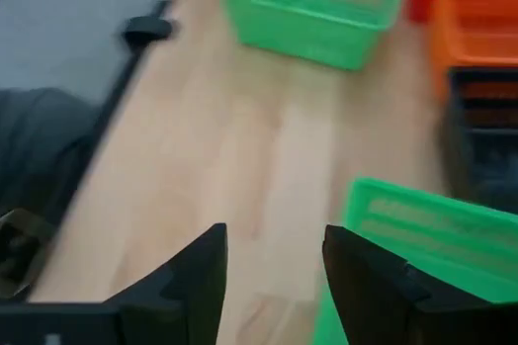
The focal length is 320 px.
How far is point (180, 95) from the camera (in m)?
0.287
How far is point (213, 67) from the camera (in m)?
0.301
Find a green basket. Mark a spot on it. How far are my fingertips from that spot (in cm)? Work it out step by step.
Where the fingertips would meet: pixel (280, 234), depth: about 10.9 cm
Green basket: pixel (324, 31), depth: about 26.2 cm
Forward = object depth - fingertip depth = 26.2 - 10.9 = 15.3 cm
Right of the fingertips: about 5.2 cm
Down from the fingertips: about -14.1 cm
Total distance = sqrt(forward^2 + right^2 + down^2) = sqrt(15.3^2 + 5.2^2 + (-14.1)^2) = 21.4 cm
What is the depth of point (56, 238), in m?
0.229
